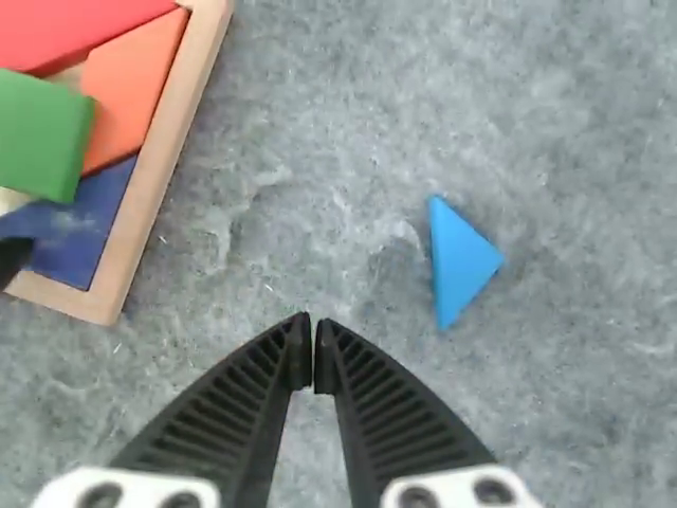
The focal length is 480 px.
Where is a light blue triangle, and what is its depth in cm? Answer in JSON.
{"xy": [467, 259], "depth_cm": 16.9}
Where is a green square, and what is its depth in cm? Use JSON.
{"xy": [46, 116], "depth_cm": 15.0}
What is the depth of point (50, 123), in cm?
15.0
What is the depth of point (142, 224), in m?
0.163
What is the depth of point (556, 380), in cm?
18.1
